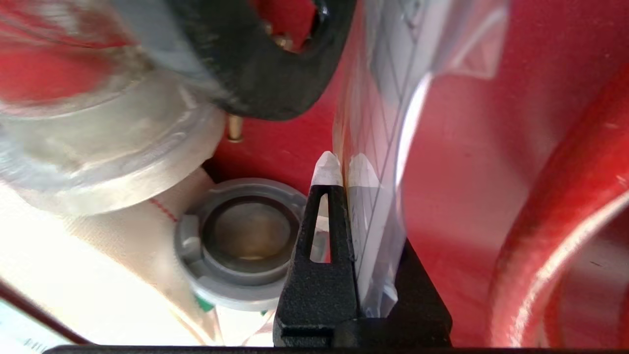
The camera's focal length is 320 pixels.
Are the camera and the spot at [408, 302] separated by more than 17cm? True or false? false
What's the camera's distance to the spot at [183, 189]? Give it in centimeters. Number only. 23.3
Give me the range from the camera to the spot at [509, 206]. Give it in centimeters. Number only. 21.7
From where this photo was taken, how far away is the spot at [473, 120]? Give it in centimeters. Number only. 18.4
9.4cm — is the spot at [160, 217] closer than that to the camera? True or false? false
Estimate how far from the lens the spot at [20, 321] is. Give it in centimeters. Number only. 28.5
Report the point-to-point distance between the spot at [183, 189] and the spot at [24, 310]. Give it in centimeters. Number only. 21.0
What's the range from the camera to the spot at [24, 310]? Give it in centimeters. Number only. 28.9
